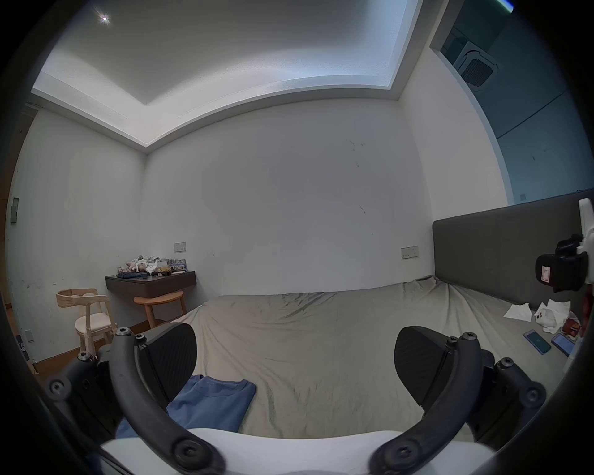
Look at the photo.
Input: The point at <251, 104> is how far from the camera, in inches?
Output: 55.8 in
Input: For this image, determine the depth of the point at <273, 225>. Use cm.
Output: 145.8 cm
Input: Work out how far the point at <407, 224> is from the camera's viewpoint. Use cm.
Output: 132.1 cm
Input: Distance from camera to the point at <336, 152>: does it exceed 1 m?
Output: yes
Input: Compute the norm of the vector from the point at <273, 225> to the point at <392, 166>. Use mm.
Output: 1188 mm
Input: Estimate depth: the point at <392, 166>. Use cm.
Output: 134.4 cm
